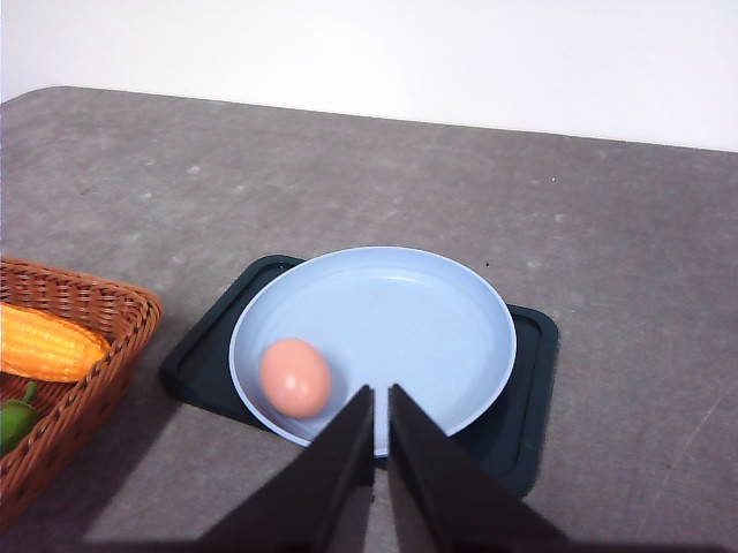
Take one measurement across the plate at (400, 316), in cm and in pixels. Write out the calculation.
Actual span ≈ 19.4 cm
Opposite edges: (234, 330), (511, 368)
Span in pixels = sqrt((511 - 234)^2 + (368 - 330)^2) = 280 px
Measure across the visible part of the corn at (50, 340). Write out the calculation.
Actual span ≈ 4.3 cm
Opposite edges: (41, 380), (57, 316)
Span in pixels = sqrt((57 - 41)^2 + (380 - 316)^2) = 66 px
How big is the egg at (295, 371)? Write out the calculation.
Actual span ≈ 5.1 cm
Opposite edges: (295, 338), (295, 417)
Span in pixels = 417 - 338 = 79 px
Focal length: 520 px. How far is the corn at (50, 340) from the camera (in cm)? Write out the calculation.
Distance from the camera = focal length * actual span / span in pixels = 520 * 4.3 / 66 = 33.9 cm
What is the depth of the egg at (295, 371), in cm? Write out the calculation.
Distance from the camera = focal length * actual span / span in pixels = 520 * 5.1 / 79 = 33.6 cm
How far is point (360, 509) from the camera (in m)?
0.090
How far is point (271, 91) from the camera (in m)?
0.769
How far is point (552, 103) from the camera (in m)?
0.654
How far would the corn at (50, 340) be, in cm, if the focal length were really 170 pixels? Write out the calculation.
Distance from the camera = focal length * actual span / span in pixels = 170 * 4.3 / 66 = 11.1 cm
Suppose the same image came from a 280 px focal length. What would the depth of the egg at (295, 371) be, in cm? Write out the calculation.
Distance from the camera = focal length * actual span / span in pixels = 280 * 5.1 / 79 = 18.1 cm
